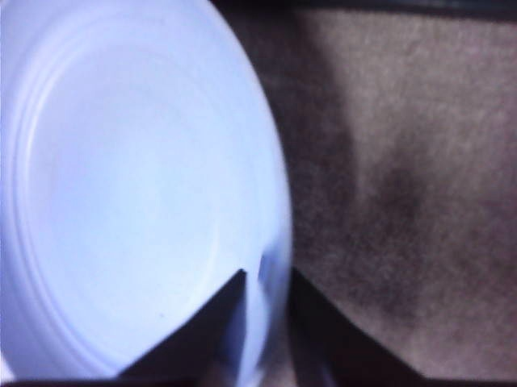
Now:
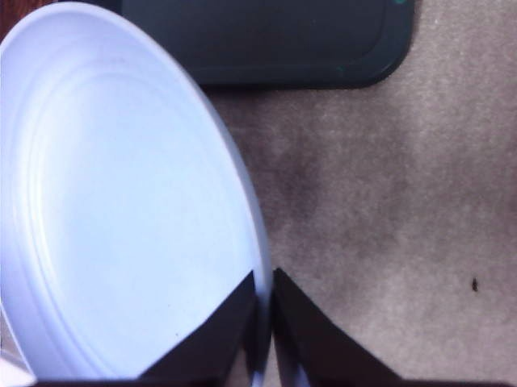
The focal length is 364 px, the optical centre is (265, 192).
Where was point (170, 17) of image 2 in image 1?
out of view
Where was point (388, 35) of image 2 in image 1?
out of view
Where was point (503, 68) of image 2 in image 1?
out of view
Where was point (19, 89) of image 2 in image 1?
out of view
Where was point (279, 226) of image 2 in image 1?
[320, 252]
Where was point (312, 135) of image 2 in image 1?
[399, 108]
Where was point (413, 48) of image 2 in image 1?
out of view
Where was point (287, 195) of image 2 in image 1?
[340, 205]
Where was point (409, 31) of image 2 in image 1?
out of view
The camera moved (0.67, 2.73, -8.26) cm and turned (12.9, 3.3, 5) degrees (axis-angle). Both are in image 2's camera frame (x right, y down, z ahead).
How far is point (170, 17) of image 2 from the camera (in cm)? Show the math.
Match in image 1: out of view, so can't triangulate
Depth ≈ 24.0 cm
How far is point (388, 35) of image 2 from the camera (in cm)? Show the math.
Match in image 1: out of view, so can't triangulate
Depth ≈ 17.6 cm
